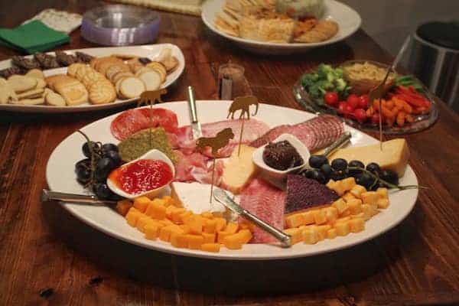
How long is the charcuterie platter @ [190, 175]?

From one end to the other, the charcuterie platter @ [190, 175] is roughly 47.9 cm.

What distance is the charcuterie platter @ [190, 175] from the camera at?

From the lens, the charcuterie platter @ [190, 175] is about 107.7 cm away.

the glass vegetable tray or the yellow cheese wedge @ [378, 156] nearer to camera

In the comparison between the glass vegetable tray and the yellow cheese wedge @ [378, 156], the closer to the camera is the yellow cheese wedge.

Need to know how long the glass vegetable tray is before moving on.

The real-world length of the glass vegetable tray comes to approximately 23.9 cm.

